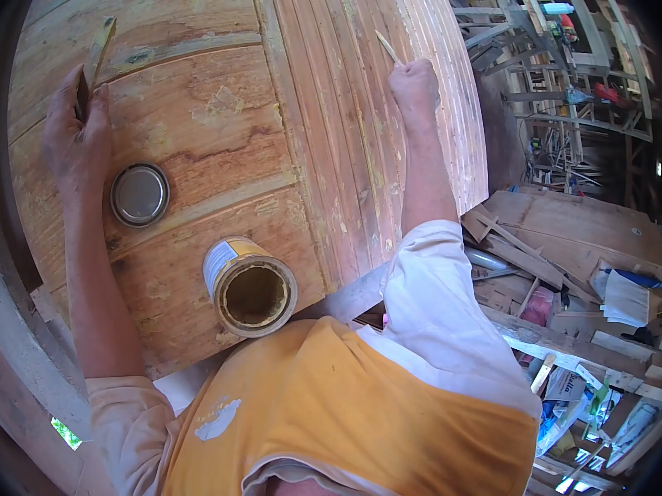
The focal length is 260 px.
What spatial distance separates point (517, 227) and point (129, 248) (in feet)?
6.763

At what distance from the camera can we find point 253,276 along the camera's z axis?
0.312 meters

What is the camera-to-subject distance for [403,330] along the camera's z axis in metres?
0.258

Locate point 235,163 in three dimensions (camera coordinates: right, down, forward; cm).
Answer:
(-11.6, -10.3, 28.2)

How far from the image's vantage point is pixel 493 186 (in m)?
2.364

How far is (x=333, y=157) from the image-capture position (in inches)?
14.02

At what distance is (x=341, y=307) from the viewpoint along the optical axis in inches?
21.84

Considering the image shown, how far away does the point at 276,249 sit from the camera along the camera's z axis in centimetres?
34.1

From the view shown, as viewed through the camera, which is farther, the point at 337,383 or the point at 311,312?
the point at 311,312

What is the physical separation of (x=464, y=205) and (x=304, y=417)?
2.006 feet

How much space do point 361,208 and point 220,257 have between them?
0.794 feet

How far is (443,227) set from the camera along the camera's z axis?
0.321 meters

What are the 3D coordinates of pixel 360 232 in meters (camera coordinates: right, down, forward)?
(0.049, -0.026, 0.415)

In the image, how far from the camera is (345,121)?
35.2 cm

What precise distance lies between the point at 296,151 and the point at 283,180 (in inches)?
1.73

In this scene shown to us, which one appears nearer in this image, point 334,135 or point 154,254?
point 154,254

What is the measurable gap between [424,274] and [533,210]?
2028mm

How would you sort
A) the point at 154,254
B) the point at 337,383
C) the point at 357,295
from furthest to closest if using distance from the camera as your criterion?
the point at 357,295 → the point at 154,254 → the point at 337,383

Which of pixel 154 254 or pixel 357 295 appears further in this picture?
pixel 357 295

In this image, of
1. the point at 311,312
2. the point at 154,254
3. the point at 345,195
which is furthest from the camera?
the point at 311,312

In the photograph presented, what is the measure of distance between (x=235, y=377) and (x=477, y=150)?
75.4cm

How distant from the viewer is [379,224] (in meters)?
0.438

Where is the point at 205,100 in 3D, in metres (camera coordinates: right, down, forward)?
(-0.148, -0.177, 0.239)
